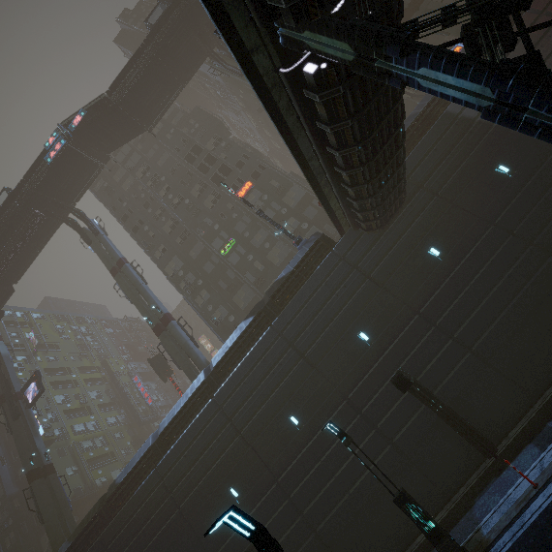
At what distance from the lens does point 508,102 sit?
5.06 metres

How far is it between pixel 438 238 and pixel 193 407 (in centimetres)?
1836

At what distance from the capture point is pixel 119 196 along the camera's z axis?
4302 centimetres

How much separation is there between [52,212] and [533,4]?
144ft

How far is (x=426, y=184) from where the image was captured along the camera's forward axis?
58.2 feet

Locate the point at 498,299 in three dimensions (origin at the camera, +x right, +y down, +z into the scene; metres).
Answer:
(10.83, 1.13, 15.31)

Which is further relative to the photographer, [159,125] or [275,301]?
[159,125]

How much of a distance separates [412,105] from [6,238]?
44791 mm

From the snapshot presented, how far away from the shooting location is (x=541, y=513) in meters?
9.03

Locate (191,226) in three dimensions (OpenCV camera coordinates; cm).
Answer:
(-1018, -602, 3675)

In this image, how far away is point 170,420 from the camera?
21.4 metres

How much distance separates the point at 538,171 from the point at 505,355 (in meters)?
9.50

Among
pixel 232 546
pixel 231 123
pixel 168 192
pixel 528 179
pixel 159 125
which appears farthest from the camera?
pixel 231 123

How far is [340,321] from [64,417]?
5113 centimetres

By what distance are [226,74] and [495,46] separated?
3365 centimetres

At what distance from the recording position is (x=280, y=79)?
8699mm

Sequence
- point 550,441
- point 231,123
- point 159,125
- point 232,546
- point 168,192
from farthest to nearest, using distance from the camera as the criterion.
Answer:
point 231,123, point 159,125, point 168,192, point 232,546, point 550,441

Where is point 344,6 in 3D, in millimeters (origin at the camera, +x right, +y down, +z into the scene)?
(1756, -6969, 7711)

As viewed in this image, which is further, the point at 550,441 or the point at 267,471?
the point at 267,471

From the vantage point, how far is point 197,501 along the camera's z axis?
18.9 meters

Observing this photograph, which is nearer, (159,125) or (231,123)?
(159,125)

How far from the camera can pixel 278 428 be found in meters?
18.2

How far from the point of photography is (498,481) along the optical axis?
12.2 m
